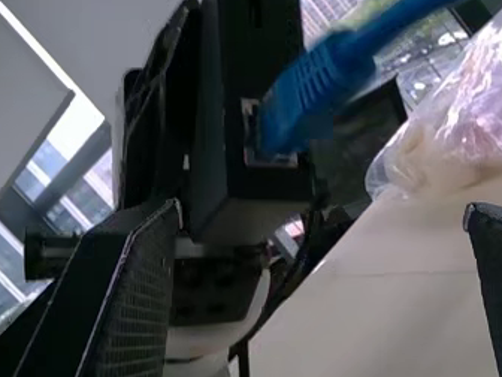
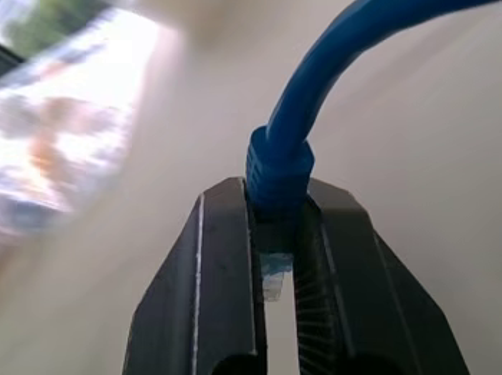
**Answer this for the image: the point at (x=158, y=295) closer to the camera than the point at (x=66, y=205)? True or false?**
true

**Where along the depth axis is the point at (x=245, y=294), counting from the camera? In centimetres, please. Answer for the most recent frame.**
6.7

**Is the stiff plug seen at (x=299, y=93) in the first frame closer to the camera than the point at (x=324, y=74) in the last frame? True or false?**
false

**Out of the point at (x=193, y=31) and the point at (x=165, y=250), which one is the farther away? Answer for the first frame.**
point at (x=193, y=31)

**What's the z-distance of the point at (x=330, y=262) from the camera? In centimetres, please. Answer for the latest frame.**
7.1

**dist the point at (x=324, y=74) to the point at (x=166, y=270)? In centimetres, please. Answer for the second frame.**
3.1

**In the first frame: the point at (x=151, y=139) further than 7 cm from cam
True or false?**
true

